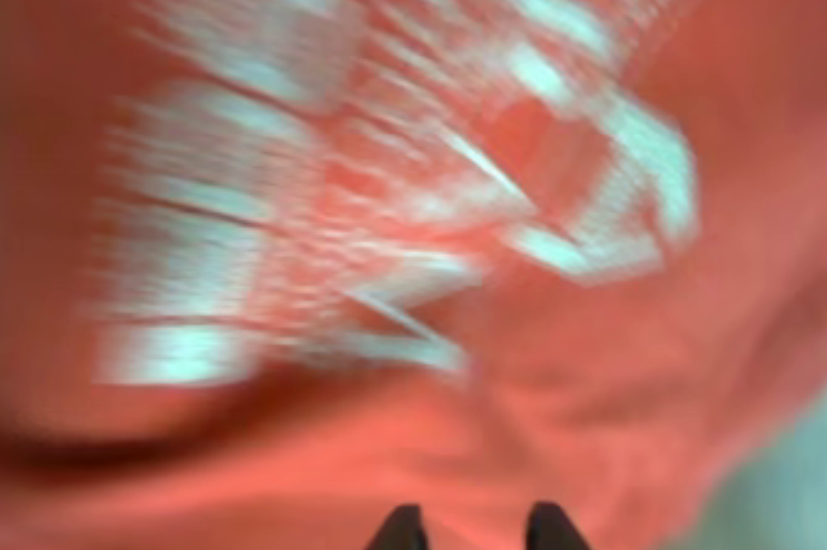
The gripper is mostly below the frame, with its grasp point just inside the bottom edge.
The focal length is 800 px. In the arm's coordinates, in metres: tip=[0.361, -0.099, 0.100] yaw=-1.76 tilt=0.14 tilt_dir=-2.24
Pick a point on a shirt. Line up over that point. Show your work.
Shirt: at (507, 189)
Going straight down, the gripper lands at: (426, 189)
Gap right in the image ≈ 0.019 m
Gap up in the image ≈ -0.002 m
Image right, in the arm's axes = (cos(yaw), sin(yaw)) = (cos(-1.76), sin(-1.76)) = (-0.188, -0.982)
Image up, in the arm's axes = (-sin(yaw), cos(yaw)) = (0.982, -0.188)
Move = gap right * image right + gap up * image up = 0.019 * (-0.188, -0.982) + (-0.002) * (0.982, -0.188) = (-0.006, -0.018) m
Goal = tip + move = (0.361, -0.099) + (-0.006, -0.018) = (0.355, -0.117) m
Length of the move = sqrt((-0.006)^2 + (-0.018)^2) = 0.019 m
Lined up before the move (within 0.02 m)? 0.019 < 0.02, so yes
